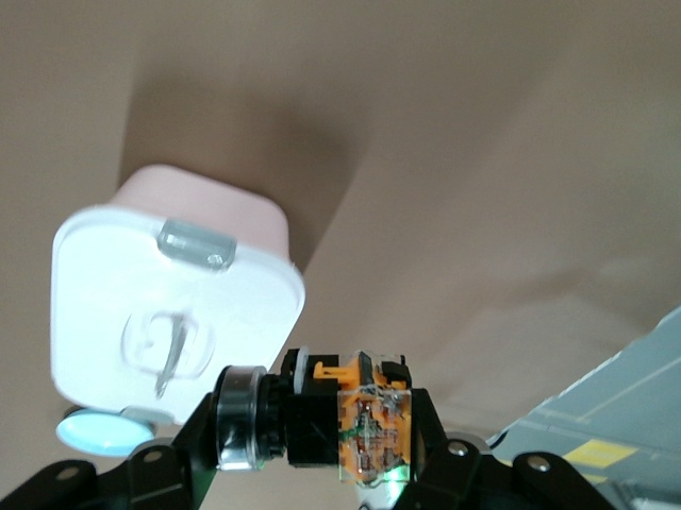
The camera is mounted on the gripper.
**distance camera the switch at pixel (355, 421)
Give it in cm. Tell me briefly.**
The switch at pixel (355, 421) has a depth from the camera of 13.0 centimetres.

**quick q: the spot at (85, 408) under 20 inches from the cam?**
no

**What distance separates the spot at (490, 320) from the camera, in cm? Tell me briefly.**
The distance from the camera to the spot at (490, 320) is 68.9 centimetres.

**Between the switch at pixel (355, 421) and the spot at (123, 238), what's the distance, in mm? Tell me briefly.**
Straight-line distance, the switch at pixel (355, 421) to the spot at (123, 238): 302 millimetres.

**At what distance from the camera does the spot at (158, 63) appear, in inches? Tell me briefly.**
The spot at (158, 63) lies at roughly 16.1 inches from the camera.

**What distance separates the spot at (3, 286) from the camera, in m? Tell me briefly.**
Looking through the camera, the spot at (3, 286) is about 0.595 metres away.

